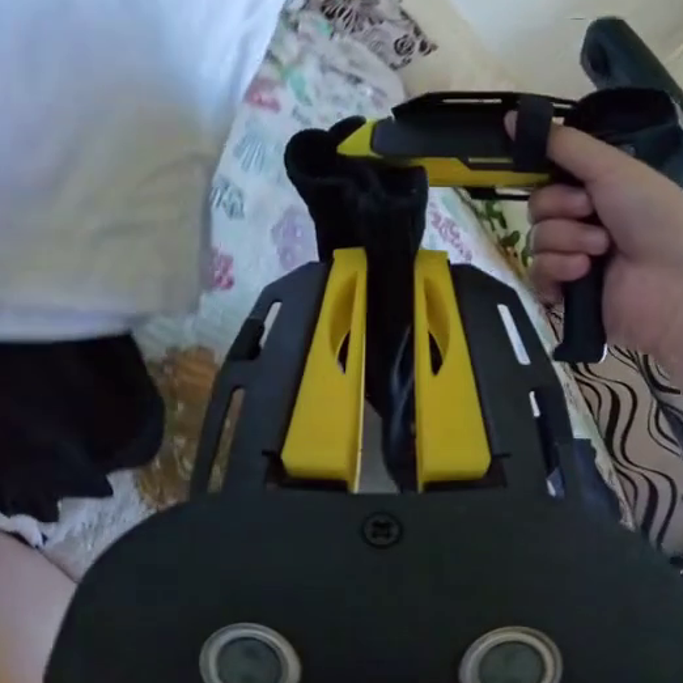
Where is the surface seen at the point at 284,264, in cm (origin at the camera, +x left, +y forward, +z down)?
(8.2, 51.4, -10.6)

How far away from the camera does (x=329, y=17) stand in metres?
1.326

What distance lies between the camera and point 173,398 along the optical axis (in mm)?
337

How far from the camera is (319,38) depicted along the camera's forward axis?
1184mm

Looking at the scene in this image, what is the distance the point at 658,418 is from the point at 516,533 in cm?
147.3

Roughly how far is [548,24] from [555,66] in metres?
0.295

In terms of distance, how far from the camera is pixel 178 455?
30.8cm

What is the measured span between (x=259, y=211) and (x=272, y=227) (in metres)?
0.032

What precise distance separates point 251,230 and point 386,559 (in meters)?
0.500

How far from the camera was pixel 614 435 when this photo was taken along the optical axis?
110.1cm

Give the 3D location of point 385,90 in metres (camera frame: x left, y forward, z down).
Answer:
(-0.180, 1.398, -1.127)

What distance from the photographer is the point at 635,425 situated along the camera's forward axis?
106.2 cm

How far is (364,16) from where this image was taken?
4.399 ft

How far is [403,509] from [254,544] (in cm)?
2.4

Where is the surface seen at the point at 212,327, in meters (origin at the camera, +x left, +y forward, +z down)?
(0.141, 0.398, -0.010)

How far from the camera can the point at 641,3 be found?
1180 mm

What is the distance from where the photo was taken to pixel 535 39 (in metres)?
1.547

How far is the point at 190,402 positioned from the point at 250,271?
19.3cm
